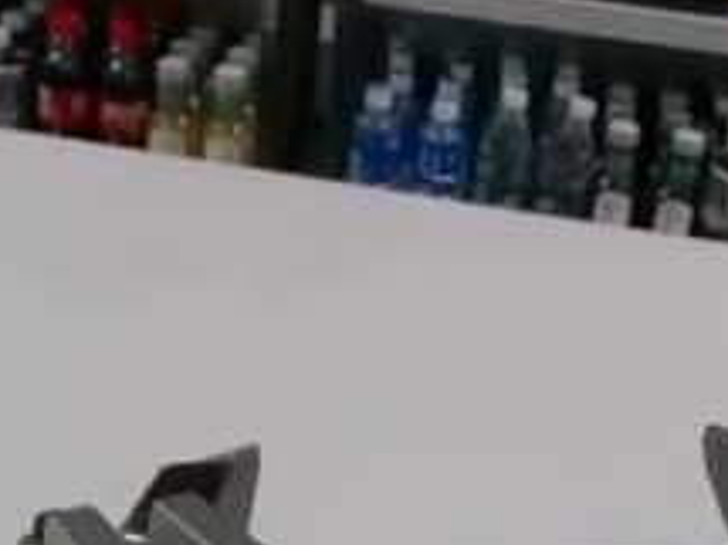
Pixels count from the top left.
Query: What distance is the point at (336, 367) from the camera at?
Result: 18.4 inches
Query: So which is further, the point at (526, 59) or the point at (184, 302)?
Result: The point at (526, 59)
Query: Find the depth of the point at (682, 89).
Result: 58.2 inches
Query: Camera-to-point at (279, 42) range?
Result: 48.2 inches
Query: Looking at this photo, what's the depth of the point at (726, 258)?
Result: 22.6 inches
